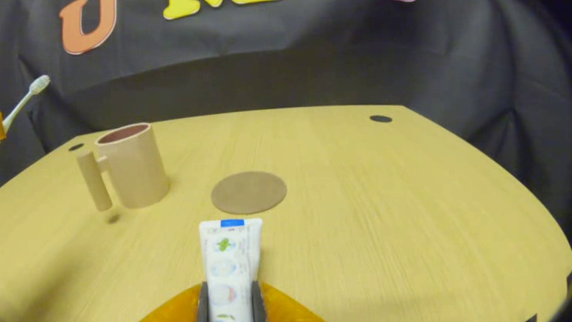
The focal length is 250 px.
In this image, is the surface at (x=403, y=45) over 20cm away from the camera? Answer: yep
Tell me how far into the scene the surface at (x=187, y=159) sits, measured from the camera. Use cm. Answer: 40.2cm
Is the surface at (x=217, y=155) farther from the camera than the surface at (x=40, y=246), or is it the other way around? Answer: the surface at (x=217, y=155)
Depth to the surface at (x=95, y=314), please. Use cm. Answer: 12.1cm
I want to know how far the surface at (x=385, y=288) is from the camera. Use cm. Answer: 16.3cm
